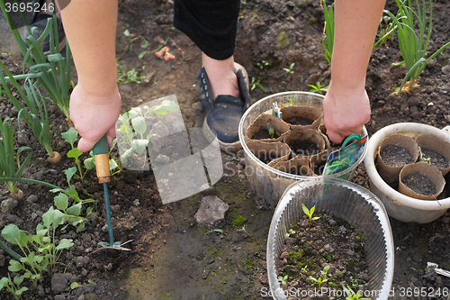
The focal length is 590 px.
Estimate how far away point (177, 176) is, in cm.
108.7
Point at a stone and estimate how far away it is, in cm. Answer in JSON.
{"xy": [211, 210], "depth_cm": 103.7}
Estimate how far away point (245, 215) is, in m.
1.040
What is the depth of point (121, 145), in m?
1.110
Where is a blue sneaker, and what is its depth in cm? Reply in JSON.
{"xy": [224, 110], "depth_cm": 115.7}
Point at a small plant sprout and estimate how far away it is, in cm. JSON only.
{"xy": [310, 213], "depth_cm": 94.6}
